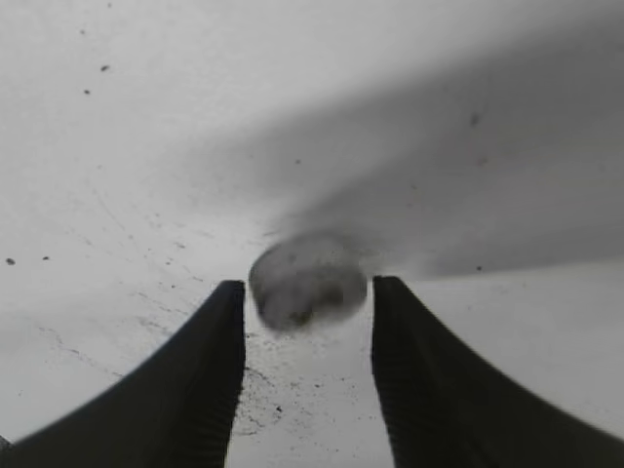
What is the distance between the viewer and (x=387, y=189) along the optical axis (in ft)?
0.39

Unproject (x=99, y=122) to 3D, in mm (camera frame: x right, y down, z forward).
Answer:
(-52, -23, 117)

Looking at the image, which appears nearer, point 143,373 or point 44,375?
point 143,373

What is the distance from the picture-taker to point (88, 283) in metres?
0.15

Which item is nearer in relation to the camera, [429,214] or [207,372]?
[207,372]

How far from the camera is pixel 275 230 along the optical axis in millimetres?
130

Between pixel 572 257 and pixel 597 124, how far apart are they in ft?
0.12

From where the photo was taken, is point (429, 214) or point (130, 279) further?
point (130, 279)

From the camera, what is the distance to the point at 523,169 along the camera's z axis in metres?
0.11

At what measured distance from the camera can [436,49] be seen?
9.7cm

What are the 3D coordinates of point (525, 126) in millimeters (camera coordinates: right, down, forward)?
(45, -19, 103)

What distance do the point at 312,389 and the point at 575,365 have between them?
0.09 metres

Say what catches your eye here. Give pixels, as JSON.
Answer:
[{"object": "cap", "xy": [307, 288]}]

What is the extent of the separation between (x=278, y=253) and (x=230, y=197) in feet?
0.07

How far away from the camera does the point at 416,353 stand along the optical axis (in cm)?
8.4

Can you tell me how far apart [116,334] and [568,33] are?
159mm

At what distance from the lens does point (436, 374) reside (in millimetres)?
77

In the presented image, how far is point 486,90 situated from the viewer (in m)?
0.10
